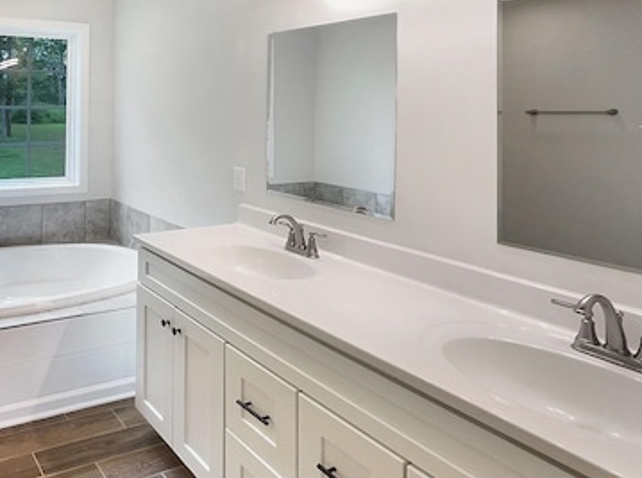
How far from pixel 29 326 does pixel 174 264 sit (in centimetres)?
94

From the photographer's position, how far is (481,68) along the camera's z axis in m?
1.83

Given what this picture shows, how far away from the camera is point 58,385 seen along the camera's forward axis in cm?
285

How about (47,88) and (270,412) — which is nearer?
(270,412)

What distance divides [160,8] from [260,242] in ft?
5.73

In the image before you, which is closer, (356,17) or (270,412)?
(270,412)

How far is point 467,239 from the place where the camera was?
1.89 metres

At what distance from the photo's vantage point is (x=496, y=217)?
181 centimetres

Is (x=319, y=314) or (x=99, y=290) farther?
(x=99, y=290)

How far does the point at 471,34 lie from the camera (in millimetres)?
1854

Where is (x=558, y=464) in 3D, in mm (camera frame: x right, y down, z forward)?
(367, 354, 1038)

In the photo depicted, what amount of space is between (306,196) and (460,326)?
1.04 meters

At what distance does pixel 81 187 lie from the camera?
13.8 feet

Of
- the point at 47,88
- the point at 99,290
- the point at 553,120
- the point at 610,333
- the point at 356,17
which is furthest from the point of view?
the point at 47,88

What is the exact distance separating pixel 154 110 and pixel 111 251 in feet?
3.05

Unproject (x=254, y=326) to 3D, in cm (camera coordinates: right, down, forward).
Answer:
(-19, 25, 184)

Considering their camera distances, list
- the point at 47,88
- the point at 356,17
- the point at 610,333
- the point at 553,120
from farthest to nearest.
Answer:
the point at 47,88
the point at 356,17
the point at 553,120
the point at 610,333

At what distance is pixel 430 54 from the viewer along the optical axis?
1.97 m

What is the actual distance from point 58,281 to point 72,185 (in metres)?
0.68

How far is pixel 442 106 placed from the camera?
1.95 m

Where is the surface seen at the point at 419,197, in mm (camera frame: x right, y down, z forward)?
(293, -123, 2031)

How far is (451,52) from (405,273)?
0.66 meters

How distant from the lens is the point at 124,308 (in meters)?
3.02
